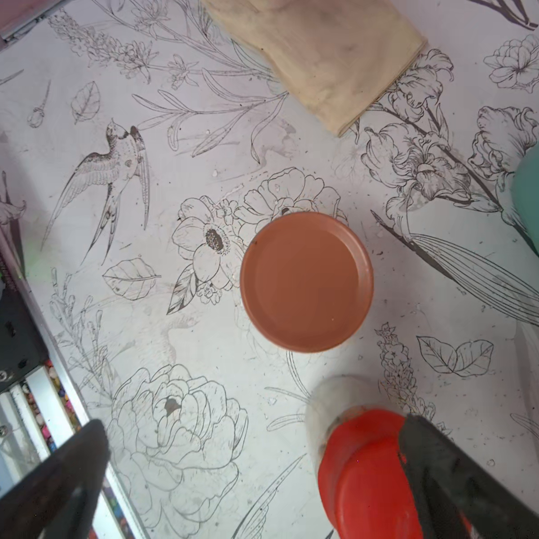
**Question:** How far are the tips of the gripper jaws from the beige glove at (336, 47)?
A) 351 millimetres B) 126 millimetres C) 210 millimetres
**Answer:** A) 351 millimetres

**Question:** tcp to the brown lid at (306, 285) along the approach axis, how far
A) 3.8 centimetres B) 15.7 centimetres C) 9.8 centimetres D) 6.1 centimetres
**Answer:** C) 9.8 centimetres

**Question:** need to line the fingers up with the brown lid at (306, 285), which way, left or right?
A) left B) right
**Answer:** B) right

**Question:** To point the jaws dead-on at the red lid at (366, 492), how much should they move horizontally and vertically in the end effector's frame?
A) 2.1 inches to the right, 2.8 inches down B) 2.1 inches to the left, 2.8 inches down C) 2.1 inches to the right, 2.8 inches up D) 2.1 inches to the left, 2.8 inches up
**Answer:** A) 2.1 inches to the right, 2.8 inches down

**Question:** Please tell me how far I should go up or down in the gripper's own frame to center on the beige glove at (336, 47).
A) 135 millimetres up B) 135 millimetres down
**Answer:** A) 135 millimetres up

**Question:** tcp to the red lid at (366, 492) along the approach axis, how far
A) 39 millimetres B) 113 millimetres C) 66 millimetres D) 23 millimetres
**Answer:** D) 23 millimetres

